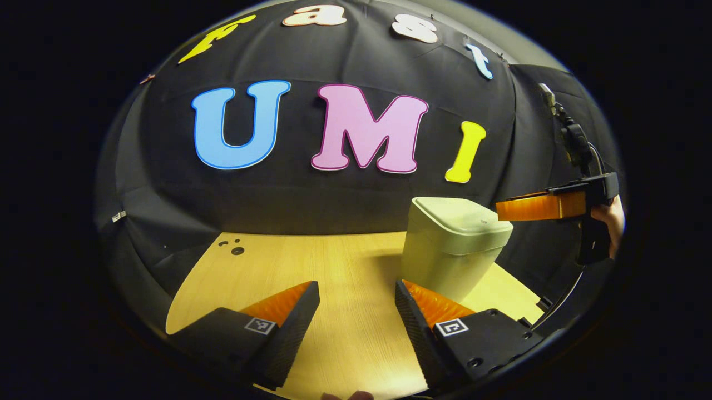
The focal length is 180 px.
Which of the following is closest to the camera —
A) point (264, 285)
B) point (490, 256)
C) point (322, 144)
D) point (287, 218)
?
point (490, 256)

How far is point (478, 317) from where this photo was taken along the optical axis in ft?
0.206

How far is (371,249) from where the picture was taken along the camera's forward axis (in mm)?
620

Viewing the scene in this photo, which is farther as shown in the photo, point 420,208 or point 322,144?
point 322,144

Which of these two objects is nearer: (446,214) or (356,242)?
(446,214)

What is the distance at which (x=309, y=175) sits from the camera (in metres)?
0.523

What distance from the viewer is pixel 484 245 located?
0.824 ft

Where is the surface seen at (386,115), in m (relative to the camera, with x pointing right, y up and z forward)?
(0.089, 0.320, 0.480)

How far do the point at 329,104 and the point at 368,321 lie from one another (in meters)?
0.646

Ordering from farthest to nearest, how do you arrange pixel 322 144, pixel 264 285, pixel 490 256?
pixel 322 144
pixel 264 285
pixel 490 256

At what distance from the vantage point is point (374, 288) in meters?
0.440

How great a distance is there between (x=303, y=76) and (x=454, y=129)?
560mm

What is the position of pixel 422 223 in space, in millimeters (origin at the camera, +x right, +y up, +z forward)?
(131, -38, 343)

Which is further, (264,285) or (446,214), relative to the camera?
(264,285)

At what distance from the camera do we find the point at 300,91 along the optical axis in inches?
15.25

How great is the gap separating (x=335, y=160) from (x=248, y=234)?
0.480 m

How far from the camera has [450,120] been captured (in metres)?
0.528

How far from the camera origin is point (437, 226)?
281mm

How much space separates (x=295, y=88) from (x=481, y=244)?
61.5 cm

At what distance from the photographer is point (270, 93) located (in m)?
0.360

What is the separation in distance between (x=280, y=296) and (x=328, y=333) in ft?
0.950

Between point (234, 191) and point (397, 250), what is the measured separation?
61.8 centimetres

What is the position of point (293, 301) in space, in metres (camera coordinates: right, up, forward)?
(-0.046, -0.078, 0.105)
